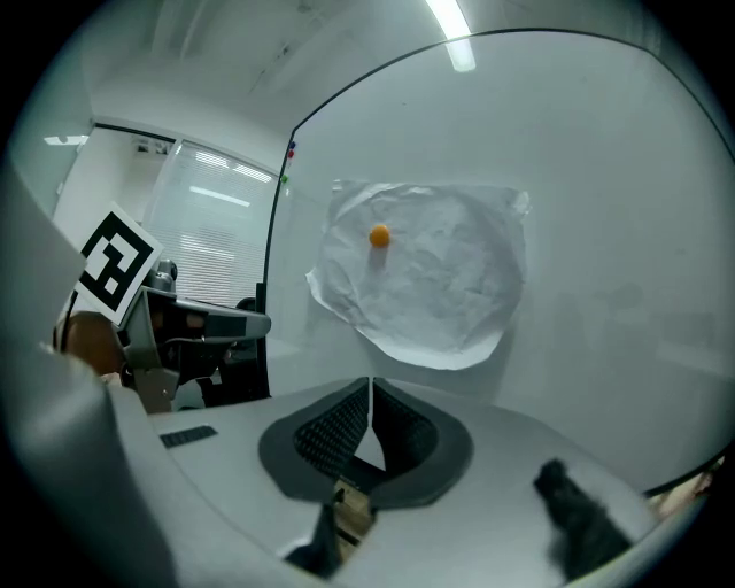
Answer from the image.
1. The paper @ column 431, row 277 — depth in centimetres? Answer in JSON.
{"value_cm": 18.2}
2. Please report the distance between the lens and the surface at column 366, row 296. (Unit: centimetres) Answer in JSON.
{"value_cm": 23.2}
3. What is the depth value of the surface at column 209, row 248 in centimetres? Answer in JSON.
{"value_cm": 111.0}
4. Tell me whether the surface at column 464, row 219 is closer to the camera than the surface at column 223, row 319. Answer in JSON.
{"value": false}
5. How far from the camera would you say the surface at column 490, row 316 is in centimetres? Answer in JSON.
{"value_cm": 14.2}
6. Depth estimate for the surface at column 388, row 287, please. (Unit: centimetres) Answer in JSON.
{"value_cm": 21.4}
